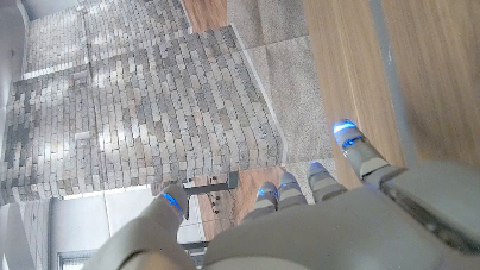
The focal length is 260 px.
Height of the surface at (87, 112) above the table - 0.504 metres
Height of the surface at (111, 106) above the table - 0.440 metres
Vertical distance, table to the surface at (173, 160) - 0.312 metres
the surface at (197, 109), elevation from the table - 0.240 metres
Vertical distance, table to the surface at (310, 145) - 0.028 metres
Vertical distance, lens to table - 0.098 metres
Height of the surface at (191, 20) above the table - 0.219 metres
